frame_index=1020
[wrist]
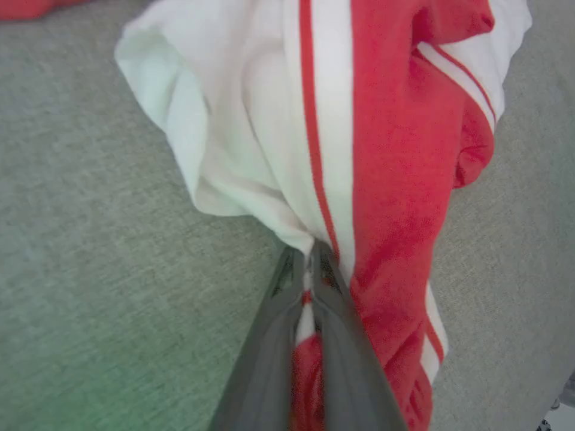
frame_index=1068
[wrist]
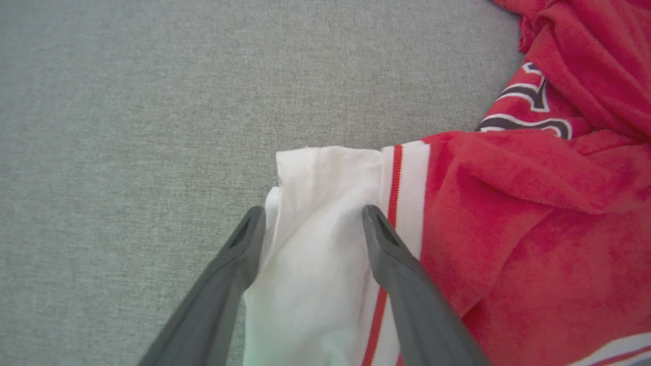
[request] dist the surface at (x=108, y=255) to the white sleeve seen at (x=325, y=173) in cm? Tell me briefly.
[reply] About 10.7 cm, straight-line.
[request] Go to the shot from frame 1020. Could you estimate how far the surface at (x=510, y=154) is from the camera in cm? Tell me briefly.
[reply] Somewhere near 16.3 cm.
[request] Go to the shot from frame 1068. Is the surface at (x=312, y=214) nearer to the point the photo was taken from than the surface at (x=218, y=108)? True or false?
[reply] true
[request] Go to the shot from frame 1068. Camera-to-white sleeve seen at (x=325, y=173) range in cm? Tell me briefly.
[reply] It's 11.2 cm away.
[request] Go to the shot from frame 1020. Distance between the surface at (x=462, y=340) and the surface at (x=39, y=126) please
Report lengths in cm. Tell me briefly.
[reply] They're about 18.5 cm apart.
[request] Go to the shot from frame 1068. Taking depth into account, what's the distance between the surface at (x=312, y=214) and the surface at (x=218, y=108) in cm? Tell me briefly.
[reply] roughly 7.8 cm
